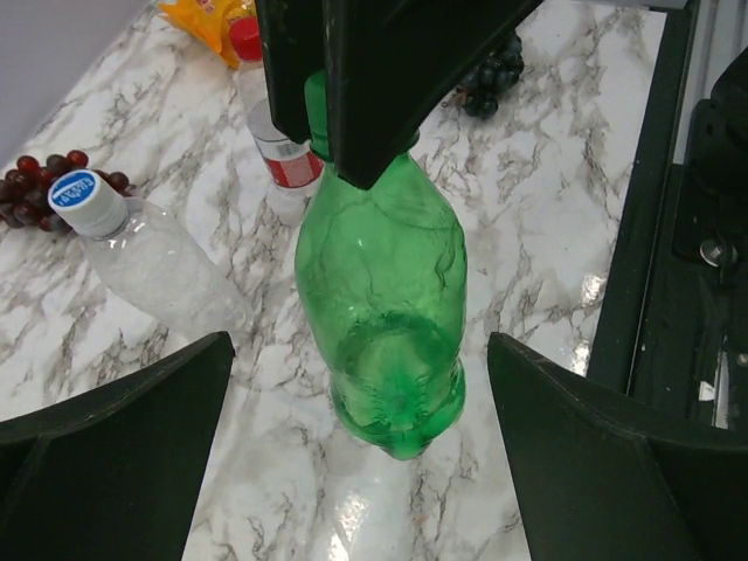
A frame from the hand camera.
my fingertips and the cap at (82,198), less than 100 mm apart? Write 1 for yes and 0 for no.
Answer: 0
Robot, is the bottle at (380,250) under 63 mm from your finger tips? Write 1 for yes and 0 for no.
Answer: 1
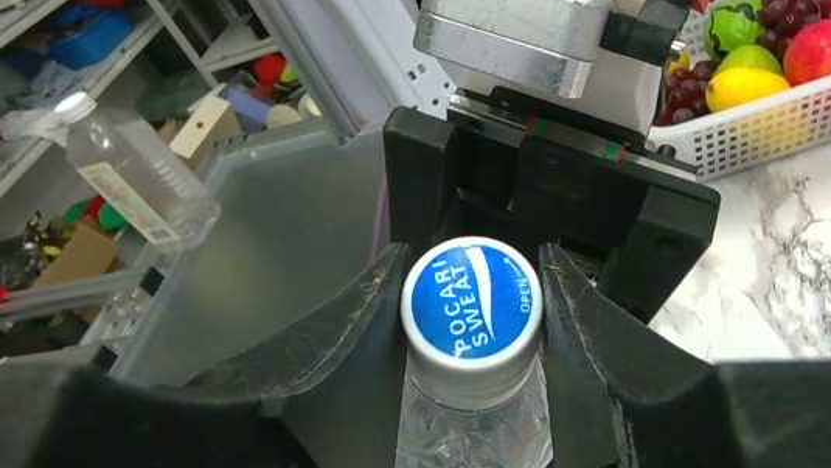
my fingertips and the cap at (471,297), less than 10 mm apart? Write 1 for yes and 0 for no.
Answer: 0
